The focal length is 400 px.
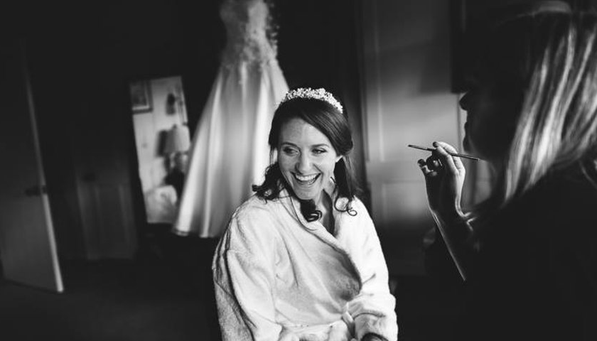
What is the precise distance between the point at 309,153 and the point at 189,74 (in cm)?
213

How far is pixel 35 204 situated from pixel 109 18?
1.62 meters

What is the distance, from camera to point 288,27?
8.22ft

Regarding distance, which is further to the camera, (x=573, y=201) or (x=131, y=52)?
(x=131, y=52)

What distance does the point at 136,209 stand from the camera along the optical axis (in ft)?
11.4

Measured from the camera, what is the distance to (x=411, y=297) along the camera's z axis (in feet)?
8.70

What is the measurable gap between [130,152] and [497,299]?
3255 millimetres

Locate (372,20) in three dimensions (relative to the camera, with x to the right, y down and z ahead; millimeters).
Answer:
(507, -1026, 2746)

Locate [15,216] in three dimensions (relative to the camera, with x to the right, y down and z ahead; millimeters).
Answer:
(-2310, 374, 3157)

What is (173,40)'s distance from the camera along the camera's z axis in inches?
123

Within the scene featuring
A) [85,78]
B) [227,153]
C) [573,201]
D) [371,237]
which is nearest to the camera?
[573,201]

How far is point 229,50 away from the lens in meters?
2.31

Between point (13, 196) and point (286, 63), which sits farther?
point (13, 196)

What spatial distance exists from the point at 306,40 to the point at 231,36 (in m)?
0.47

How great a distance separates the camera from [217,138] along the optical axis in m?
2.15

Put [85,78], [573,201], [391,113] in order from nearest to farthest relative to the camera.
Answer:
[573,201]
[391,113]
[85,78]

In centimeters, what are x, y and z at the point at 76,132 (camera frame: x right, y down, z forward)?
(-202, -34, 354)

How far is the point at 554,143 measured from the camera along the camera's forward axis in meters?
0.58

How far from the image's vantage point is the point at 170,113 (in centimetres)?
298

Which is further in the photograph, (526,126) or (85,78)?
(85,78)

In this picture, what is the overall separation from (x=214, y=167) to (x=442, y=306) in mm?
1680

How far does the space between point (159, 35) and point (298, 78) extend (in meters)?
1.41

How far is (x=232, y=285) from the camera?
0.90m
